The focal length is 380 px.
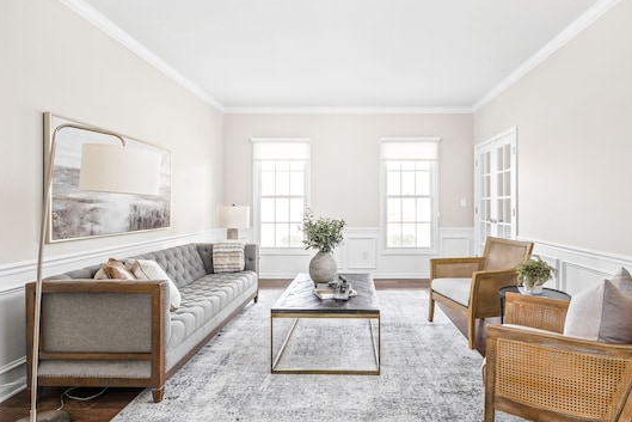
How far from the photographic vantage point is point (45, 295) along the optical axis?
7.79 feet

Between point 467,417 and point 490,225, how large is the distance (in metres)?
3.76

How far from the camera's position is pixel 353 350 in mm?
3139

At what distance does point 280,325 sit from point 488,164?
12.5 ft

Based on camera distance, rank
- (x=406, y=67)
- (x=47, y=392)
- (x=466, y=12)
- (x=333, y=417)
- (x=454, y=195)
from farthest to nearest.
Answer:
(x=454, y=195)
(x=406, y=67)
(x=466, y=12)
(x=47, y=392)
(x=333, y=417)

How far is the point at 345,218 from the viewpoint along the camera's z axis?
6134mm

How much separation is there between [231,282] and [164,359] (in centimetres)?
148

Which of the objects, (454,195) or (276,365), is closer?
(276,365)

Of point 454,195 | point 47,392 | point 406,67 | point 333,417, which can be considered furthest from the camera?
point 454,195

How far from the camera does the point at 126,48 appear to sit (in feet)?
12.1

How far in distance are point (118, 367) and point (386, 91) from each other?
14.3ft

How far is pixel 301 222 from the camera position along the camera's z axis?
6163mm

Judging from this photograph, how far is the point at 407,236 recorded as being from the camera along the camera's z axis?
612 cm

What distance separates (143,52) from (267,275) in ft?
12.0

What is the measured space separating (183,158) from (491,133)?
165 inches

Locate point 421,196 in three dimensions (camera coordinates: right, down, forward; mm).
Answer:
(1736, -237, 6108)

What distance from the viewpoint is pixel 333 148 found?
6.10 metres

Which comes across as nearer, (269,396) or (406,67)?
(269,396)

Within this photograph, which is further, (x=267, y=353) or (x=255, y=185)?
(x=255, y=185)

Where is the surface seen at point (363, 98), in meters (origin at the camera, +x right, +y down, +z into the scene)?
(0.71, -1.65, 5.51)

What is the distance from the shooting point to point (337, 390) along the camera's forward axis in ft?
8.12

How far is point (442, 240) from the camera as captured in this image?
604cm

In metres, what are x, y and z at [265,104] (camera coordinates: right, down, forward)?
(-0.78, -1.67, 5.98)
